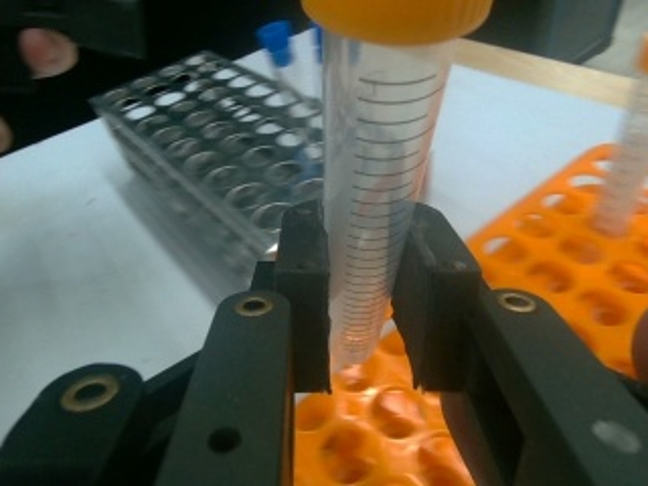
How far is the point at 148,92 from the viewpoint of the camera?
325 mm

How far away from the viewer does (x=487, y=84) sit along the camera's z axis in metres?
0.42

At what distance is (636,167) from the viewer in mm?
176

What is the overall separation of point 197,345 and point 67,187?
230mm

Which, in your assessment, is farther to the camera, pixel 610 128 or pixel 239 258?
pixel 610 128

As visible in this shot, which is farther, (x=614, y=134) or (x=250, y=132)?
(x=614, y=134)

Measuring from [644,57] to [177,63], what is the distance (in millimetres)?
317

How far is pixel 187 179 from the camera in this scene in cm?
23.5

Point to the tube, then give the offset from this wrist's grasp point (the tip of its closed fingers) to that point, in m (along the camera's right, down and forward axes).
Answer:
(381, 173), offset (-0.001, -0.017, -0.047)

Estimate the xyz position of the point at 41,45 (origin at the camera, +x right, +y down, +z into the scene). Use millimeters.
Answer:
(-119, -83, 184)

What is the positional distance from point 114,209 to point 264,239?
8.37 inches

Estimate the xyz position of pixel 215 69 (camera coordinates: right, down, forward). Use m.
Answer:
(-0.082, -0.132, 0.334)

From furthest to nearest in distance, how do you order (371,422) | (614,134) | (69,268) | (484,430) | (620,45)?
(620,45), (614,134), (69,268), (371,422), (484,430)

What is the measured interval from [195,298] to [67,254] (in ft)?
0.39

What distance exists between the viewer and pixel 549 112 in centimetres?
36.5

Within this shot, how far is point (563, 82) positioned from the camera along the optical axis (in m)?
0.44

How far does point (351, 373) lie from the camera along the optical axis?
167 mm

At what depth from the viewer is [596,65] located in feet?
5.92
